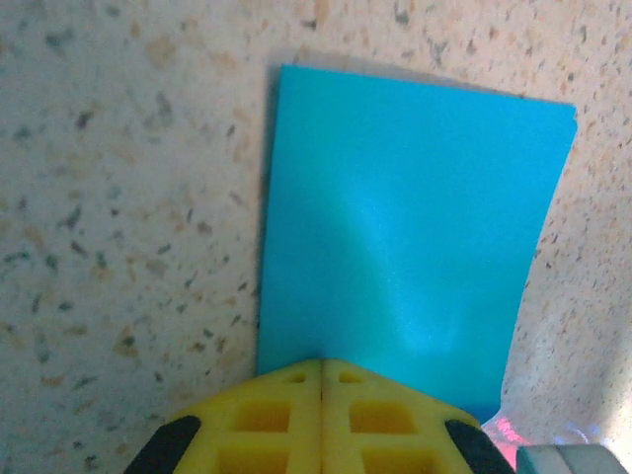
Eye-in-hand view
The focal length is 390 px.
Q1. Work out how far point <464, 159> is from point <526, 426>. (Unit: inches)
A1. 6in

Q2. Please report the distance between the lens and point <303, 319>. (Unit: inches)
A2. 3in

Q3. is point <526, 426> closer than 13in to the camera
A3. yes

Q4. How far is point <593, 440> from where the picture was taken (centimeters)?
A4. 25cm

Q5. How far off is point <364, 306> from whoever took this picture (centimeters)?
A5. 9cm

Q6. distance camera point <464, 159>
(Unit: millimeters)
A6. 91mm

